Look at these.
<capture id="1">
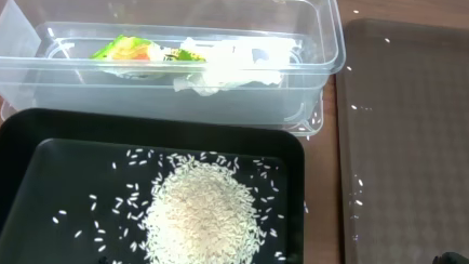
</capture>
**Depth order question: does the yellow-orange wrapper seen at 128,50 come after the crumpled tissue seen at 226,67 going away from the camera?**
Yep

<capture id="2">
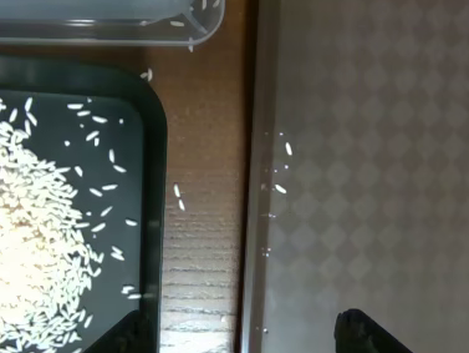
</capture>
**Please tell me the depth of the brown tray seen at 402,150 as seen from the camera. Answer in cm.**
22.8 centimetres

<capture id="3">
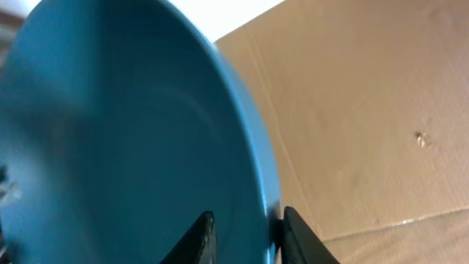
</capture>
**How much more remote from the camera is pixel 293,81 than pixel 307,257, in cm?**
39.3 centimetres

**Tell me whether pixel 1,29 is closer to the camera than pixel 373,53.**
Yep

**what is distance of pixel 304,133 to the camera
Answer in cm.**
45.3 centimetres

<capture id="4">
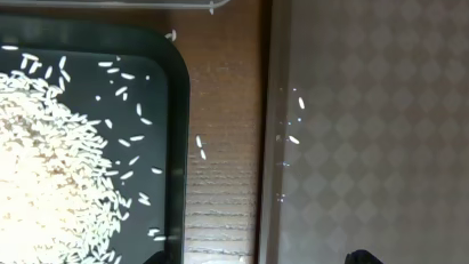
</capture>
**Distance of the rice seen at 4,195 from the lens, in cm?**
19.5 centimetres

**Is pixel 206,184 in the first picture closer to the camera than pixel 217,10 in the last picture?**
Nope

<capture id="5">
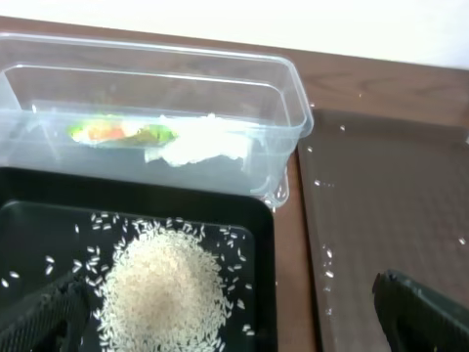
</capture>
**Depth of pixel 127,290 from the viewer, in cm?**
26.5 centimetres

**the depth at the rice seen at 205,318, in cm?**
26.0 centimetres

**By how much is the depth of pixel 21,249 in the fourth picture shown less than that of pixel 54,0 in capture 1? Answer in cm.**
19.2 centimetres

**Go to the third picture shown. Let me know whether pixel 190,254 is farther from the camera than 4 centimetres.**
Yep

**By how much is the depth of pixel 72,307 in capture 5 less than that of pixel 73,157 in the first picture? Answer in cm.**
27.5 centimetres

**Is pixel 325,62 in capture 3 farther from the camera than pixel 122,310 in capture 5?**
Yep

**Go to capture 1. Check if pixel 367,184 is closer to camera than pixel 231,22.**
Yep

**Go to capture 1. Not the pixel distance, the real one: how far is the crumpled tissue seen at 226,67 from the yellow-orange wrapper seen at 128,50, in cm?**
16.8 centimetres

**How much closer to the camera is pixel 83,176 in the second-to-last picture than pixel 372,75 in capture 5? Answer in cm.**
36.5 centimetres

